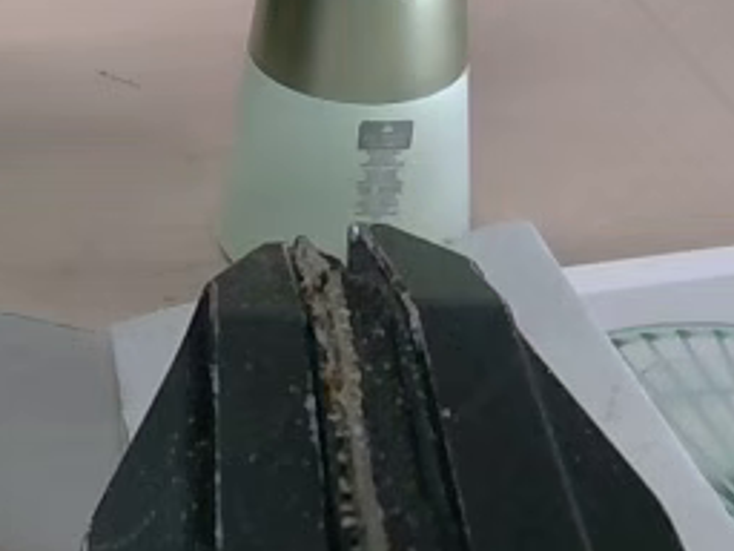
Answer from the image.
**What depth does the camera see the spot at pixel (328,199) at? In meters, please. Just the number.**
0.321

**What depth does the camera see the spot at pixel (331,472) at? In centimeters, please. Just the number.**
6.8

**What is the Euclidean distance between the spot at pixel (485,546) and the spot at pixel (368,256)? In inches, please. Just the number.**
1.1

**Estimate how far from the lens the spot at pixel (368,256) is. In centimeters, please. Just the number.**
8.7

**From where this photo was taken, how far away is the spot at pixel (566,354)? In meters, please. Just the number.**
0.197

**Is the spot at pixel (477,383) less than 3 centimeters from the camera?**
no

